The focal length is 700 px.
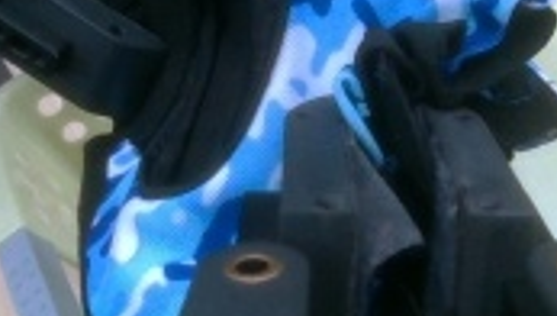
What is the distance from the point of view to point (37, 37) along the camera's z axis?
0.503ft

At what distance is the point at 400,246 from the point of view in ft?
0.261

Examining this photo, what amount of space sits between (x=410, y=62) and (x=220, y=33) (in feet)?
0.156

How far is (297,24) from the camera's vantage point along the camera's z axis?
102mm

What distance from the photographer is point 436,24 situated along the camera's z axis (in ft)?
0.300

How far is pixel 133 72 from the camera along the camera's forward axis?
0.501 feet

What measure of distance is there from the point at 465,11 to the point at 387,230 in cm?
3.2

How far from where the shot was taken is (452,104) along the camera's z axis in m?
0.090

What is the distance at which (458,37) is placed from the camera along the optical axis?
91 millimetres

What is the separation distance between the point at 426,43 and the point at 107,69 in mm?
84

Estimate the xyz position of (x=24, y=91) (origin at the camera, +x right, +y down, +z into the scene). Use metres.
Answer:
(-0.089, -0.024, 0.248)

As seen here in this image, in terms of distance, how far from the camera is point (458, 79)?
0.299ft

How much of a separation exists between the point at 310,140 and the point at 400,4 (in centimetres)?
2.6

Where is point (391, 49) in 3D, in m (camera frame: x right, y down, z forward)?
(0.015, -0.014, 0.091)

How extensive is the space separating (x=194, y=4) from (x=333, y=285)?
8.5cm

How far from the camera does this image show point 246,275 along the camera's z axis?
0.216ft

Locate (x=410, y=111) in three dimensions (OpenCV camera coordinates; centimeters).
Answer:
(1.7, -0.6, 8.8)

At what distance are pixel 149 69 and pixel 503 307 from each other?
10.2 cm
